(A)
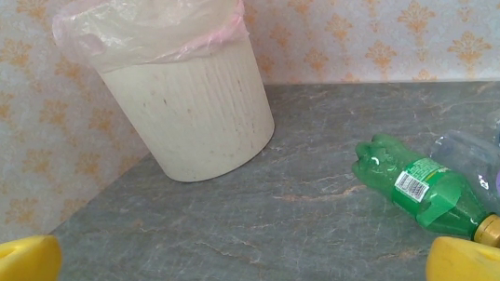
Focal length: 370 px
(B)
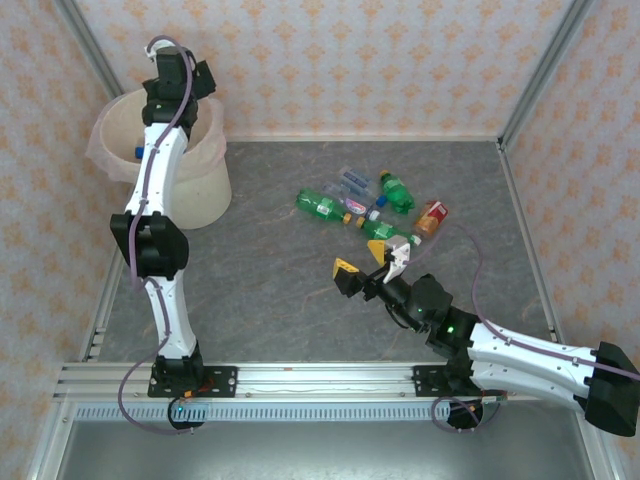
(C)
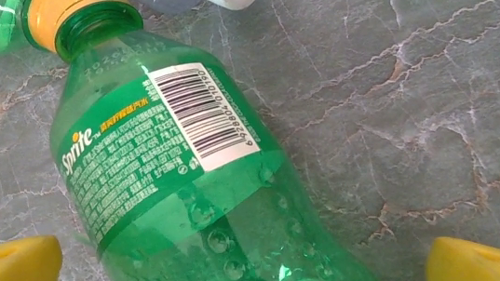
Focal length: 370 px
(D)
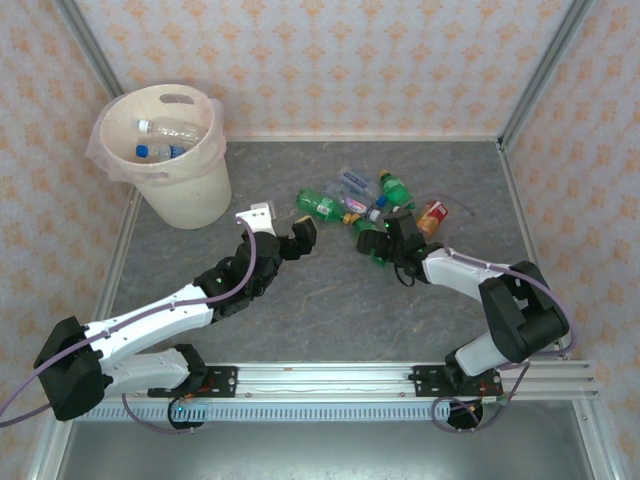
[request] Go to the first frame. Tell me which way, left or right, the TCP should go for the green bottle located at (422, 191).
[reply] right
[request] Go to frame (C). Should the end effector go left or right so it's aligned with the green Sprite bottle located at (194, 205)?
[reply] left
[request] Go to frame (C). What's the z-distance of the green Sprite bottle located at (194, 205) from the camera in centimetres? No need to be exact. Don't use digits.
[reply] eight centimetres
